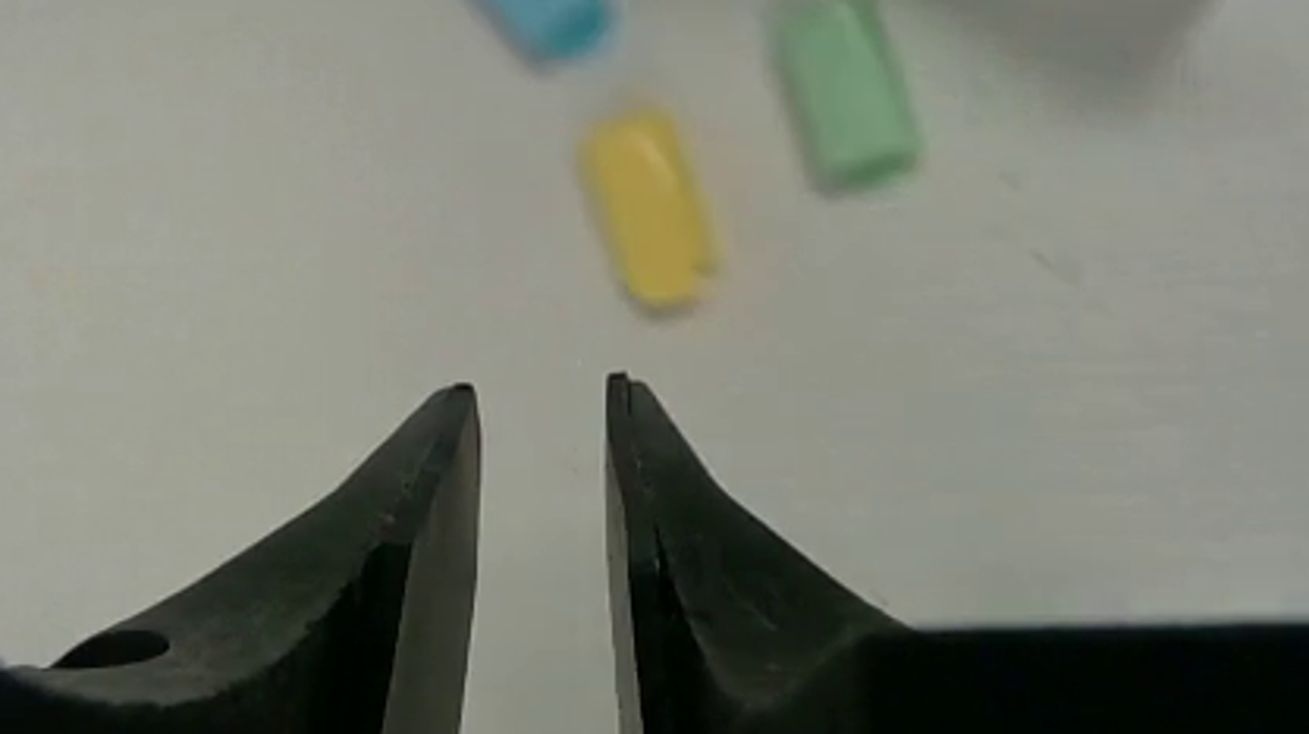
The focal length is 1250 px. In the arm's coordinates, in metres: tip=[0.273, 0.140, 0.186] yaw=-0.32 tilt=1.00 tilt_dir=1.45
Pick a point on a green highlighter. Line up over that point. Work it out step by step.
Green highlighter: pixel (839, 67)
Where the gripper would land: (759, 386)
Error right in the picture ≈ 0.022 m
Error up in the picture ≈ 0.076 m
Picture right, in the arm's axes = (cos(yaw), sin(yaw)) = (cos(-0.32), sin(-0.32)) = (0.949, -0.315)
Picture up, in the arm's axes = (-sin(yaw), cos(yaw)) = (0.315, 0.949)
Move = error right × picture right + error up × picture up = 0.022 × (0.949, -0.315) + 0.076 × (0.315, 0.949) = (0.045, 0.065) m
Goal = tip + move = (0.273, 0.140) + (0.045, 0.065) = (0.318, 0.205) m
Distance to move = √(0.045² + 0.065²) = 0.079 m
Already lined up (within 0.02 m)? 0.079 ≥ 0.02, so no
